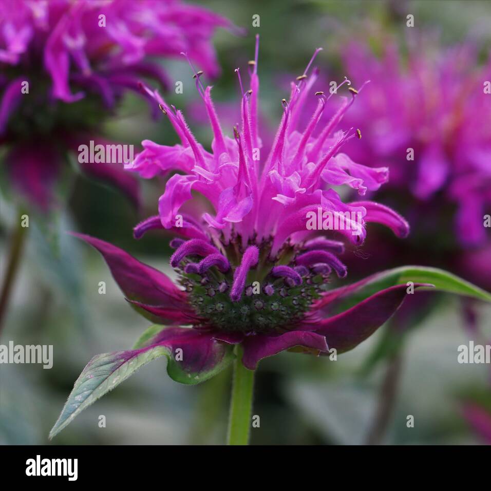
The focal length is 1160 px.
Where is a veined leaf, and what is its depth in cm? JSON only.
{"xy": [150, 346], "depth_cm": 17.6}
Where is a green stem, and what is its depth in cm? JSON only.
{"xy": [240, 402], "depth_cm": 18.1}
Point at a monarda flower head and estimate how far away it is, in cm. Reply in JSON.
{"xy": [255, 246], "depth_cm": 18.1}
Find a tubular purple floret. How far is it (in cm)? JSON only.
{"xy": [244, 272], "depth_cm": 17.6}
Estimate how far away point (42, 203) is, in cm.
21.9
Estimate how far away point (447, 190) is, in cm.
26.2
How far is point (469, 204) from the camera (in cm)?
25.0
